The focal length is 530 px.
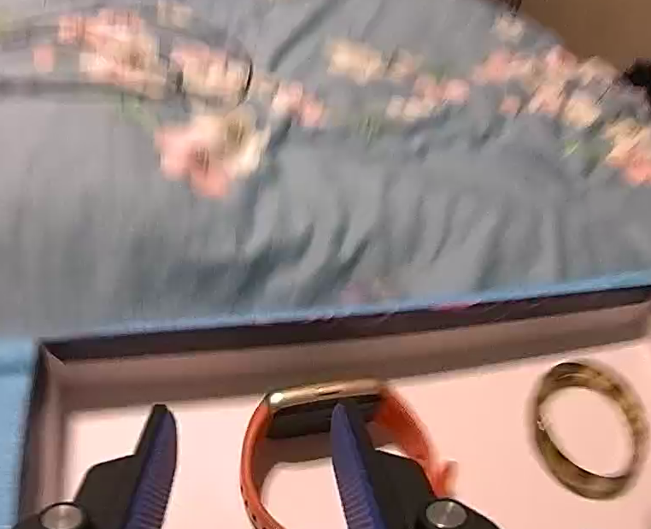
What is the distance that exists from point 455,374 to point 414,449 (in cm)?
5.2

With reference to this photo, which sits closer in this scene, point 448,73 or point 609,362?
point 609,362

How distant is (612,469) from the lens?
19.2cm

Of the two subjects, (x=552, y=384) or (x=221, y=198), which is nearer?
(x=552, y=384)

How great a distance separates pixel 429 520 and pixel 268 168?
1.358ft

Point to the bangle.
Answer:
(589,442)

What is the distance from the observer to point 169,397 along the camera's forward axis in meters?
0.182

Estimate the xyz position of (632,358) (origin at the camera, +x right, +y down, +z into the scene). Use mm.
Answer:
(164, 47, 241)

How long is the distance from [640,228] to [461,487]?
0.474m

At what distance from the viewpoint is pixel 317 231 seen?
0.408 metres

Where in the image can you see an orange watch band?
(304, 483)

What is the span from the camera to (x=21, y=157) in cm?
34.0

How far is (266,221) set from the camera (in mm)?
406

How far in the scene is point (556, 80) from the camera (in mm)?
718

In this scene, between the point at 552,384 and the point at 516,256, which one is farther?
the point at 516,256

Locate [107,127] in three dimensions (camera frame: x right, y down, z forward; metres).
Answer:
(-0.173, -0.112, 0.388)

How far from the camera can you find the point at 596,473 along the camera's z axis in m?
0.190

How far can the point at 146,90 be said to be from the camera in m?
0.472

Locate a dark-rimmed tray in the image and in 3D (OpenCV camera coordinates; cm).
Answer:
(337, 339), at (0.4, 2.7, 19.2)

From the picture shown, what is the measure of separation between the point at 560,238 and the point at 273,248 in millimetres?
259
